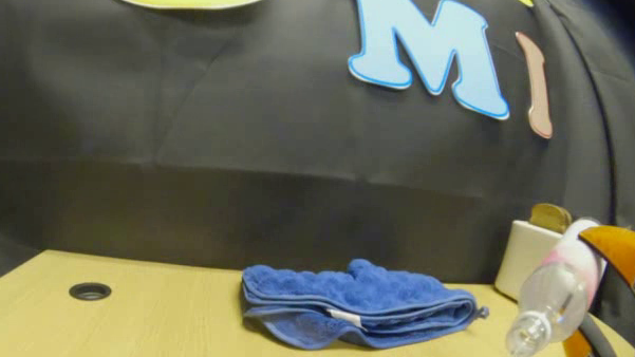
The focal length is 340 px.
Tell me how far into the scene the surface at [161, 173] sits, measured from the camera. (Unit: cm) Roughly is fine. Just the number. 48
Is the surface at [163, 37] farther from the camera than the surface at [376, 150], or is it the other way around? surface at [376, 150]
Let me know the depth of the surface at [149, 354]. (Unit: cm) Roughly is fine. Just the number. 24
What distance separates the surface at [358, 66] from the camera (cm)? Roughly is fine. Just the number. 58
